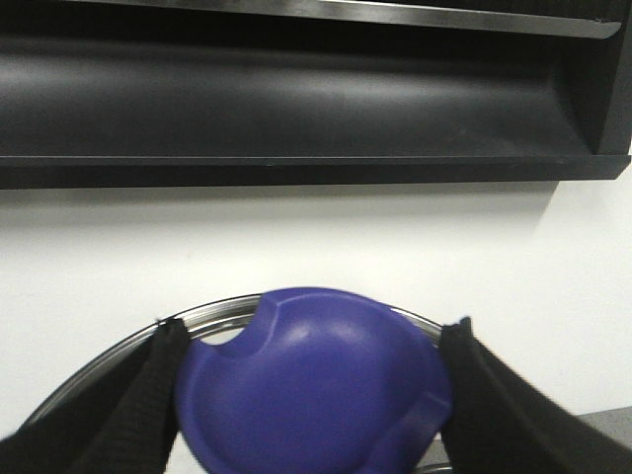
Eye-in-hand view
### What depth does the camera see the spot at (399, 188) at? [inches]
17.9 inches

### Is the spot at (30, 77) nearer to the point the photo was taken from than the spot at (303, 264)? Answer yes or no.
Yes

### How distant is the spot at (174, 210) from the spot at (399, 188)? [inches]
8.0 inches

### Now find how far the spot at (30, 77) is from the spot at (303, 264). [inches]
10.1 inches

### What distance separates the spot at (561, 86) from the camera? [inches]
17.3 inches

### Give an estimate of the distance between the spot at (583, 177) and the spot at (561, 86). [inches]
3.3 inches

